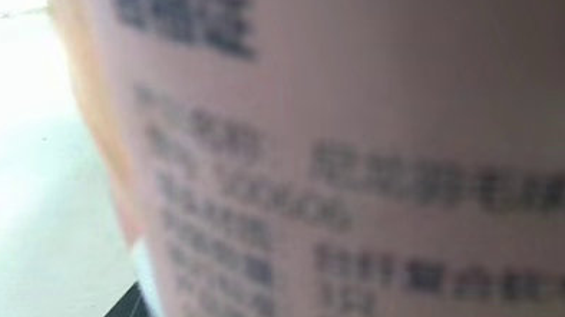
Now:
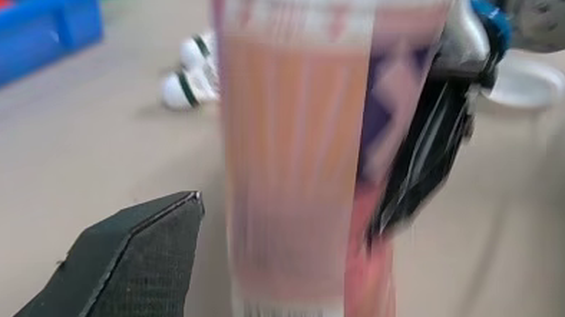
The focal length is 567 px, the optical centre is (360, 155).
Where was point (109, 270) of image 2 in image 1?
on the gripper
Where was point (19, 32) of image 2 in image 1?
out of view
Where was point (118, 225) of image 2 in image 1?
on the gripper
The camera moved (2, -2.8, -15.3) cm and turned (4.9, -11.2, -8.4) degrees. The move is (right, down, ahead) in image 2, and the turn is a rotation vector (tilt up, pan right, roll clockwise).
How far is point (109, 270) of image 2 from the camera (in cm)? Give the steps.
Same point in image 1: it moves with the camera, so can't triangulate
Estimated depth ≈ 6.9 cm
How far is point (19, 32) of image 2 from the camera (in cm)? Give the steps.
Same point in image 1: out of view, so can't triangulate
Estimated depth ≈ 42.3 cm
